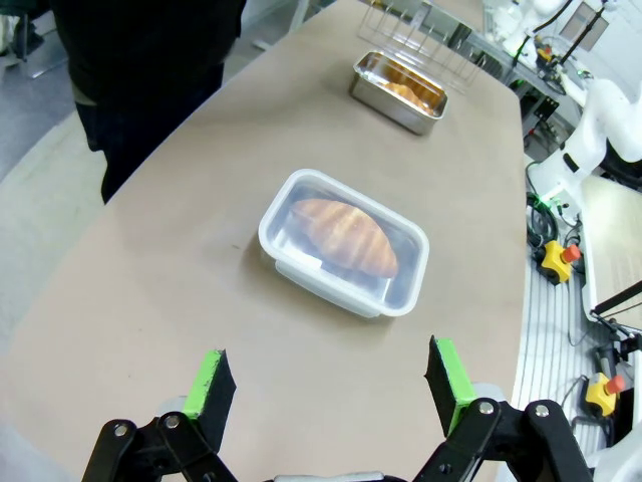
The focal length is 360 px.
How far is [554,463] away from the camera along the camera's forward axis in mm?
65

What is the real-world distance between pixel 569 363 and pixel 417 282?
0.585 meters

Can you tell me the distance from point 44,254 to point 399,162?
1.365m

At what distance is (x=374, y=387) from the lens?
39.1 centimetres

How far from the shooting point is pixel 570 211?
90.3 centimetres

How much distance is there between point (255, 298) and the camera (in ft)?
1.311

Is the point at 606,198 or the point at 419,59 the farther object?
the point at 606,198

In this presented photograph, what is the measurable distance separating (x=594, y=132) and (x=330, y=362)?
0.874 metres

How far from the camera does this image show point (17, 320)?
100.7 centimetres

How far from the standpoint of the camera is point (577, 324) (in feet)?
2.447

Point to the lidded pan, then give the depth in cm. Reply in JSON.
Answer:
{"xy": [344, 241], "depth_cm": 42.0}

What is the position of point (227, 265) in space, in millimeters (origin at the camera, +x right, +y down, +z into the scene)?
(-108, 22, 409)

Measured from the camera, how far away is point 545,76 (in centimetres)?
157.5

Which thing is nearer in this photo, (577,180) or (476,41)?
(577,180)

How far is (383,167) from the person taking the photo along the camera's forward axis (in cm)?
56.9

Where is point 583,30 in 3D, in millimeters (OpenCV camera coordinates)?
(1753, -1440, 1655)

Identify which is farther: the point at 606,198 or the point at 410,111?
the point at 606,198

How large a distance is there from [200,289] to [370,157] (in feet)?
1.120
